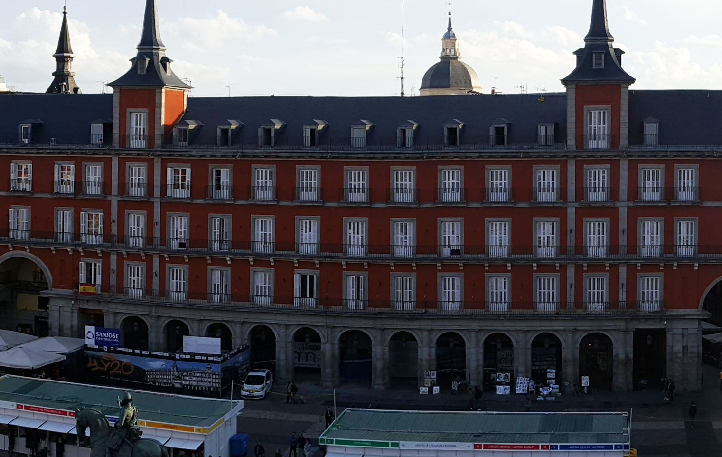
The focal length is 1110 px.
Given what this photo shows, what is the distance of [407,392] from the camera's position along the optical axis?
6789cm

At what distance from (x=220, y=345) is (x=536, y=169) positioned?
2194 centimetres

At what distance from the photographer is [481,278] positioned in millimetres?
67964

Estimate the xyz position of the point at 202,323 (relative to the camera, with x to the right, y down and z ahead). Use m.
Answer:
(-10.01, 6.01, 69.98)

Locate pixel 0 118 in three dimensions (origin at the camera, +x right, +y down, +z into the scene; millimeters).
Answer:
(-25614, -7886, 77354)

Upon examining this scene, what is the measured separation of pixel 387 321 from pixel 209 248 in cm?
1220

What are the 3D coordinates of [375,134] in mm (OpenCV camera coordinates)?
(883, -5860, 70130)

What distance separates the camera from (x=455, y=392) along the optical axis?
67.7 metres

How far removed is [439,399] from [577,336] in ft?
30.2

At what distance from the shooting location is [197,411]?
5203 cm

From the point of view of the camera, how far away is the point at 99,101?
247ft

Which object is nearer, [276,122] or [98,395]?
[98,395]

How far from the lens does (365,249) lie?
6823 cm

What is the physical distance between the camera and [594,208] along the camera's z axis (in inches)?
2677

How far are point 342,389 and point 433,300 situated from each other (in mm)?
7690

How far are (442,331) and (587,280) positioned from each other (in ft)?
30.1

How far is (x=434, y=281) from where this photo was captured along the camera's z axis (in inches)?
2679

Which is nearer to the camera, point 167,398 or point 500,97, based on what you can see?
point 167,398

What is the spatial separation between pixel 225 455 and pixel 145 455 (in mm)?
20647

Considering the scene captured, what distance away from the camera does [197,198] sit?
231ft

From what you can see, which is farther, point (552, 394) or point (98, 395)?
point (552, 394)
